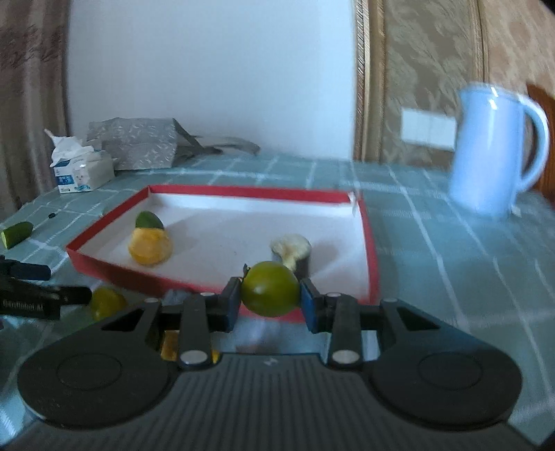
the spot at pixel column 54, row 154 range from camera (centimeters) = 45.7
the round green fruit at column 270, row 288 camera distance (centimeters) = 12.6
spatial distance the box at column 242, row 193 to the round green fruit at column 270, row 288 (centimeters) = 25.0
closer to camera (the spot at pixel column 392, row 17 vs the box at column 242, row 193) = box at column 242, row 193
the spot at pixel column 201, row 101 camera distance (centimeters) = 78.7
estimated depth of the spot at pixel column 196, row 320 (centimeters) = 7.6
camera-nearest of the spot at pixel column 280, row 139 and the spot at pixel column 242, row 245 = spot at pixel column 242, row 245
